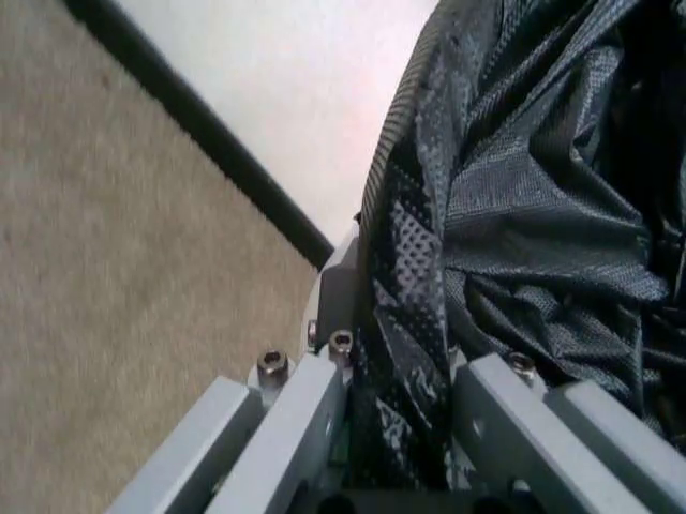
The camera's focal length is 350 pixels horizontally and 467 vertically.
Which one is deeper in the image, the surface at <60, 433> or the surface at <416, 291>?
The surface at <60, 433>
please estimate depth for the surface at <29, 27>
0.35 m
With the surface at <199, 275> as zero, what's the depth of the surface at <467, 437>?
-0.34 m
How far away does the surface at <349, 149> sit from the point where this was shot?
0.46 m
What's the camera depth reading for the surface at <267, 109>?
0.44 m
